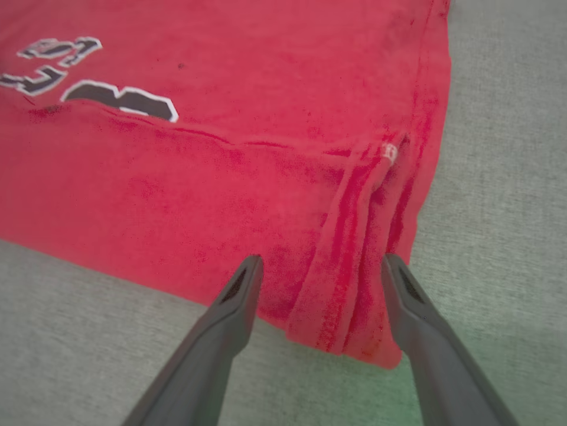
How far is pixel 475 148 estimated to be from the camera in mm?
146

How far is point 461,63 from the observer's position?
171mm

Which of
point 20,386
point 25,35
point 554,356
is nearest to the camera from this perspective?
point 554,356

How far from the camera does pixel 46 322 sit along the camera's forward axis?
152 millimetres

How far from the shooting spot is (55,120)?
182mm

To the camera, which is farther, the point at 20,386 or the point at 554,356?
the point at 20,386

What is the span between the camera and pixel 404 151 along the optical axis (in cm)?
14.0

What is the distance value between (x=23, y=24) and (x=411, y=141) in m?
0.310

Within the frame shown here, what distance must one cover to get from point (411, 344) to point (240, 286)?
0.052 meters

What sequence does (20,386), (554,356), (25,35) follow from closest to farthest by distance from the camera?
(554,356) → (20,386) → (25,35)

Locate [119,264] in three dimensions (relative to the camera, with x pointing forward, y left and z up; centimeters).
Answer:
(15.1, 8.0, -2.5)

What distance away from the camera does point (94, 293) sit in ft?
0.496

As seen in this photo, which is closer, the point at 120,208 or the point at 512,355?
the point at 512,355

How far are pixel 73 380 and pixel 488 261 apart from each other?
0.199m

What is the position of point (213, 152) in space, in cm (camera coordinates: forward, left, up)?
(15.8, 3.7, 3.1)

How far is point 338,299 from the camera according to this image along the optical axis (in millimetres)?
118

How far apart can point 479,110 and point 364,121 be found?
0.071 m

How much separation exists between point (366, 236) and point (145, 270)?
0.348ft

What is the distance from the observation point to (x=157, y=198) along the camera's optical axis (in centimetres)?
15.6

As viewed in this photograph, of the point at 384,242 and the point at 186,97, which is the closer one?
the point at 384,242

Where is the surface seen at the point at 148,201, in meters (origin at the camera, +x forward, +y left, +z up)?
(0.156, 0.068, 0.006)

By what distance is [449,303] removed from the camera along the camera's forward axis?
12.2 cm

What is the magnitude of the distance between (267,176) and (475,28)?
0.180 metres
